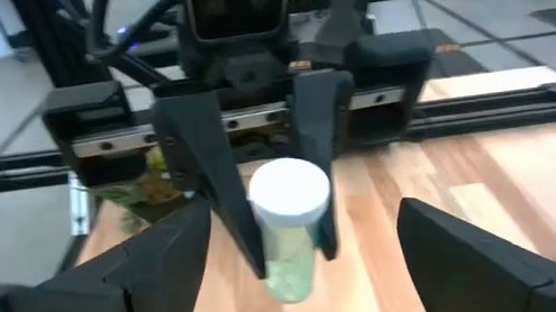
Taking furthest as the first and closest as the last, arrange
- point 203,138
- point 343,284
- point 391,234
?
1. point 391,234
2. point 343,284
3. point 203,138

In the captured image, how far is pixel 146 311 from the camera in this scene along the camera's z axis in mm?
64

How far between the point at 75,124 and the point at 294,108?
0.10 meters

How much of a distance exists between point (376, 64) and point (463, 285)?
0.423 feet

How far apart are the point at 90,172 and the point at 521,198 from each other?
1.500 feet

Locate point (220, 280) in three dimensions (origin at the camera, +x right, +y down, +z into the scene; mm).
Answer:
(-60, 130, 379)

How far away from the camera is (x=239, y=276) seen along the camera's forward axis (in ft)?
1.25

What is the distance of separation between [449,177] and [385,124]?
300 millimetres

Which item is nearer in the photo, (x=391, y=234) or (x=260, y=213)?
(x=260, y=213)

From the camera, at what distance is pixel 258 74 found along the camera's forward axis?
0.17m

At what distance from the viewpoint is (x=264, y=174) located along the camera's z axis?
0.12 m

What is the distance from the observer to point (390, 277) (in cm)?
36.4

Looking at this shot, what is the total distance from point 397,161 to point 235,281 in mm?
275

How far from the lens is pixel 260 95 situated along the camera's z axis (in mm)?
180

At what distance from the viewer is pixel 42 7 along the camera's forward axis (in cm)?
38.9

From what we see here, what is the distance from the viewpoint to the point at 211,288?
0.37 meters

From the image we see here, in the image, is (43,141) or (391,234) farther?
(43,141)

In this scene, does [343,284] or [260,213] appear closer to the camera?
[260,213]

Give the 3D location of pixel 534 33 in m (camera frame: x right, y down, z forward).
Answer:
(2.023, -0.973, 2.861)

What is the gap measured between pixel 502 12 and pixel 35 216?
390.3 centimetres

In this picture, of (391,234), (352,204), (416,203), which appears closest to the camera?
(416,203)

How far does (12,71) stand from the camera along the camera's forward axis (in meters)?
3.41

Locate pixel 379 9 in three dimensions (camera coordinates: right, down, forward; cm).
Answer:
(102.9, -149.3, 368.4)
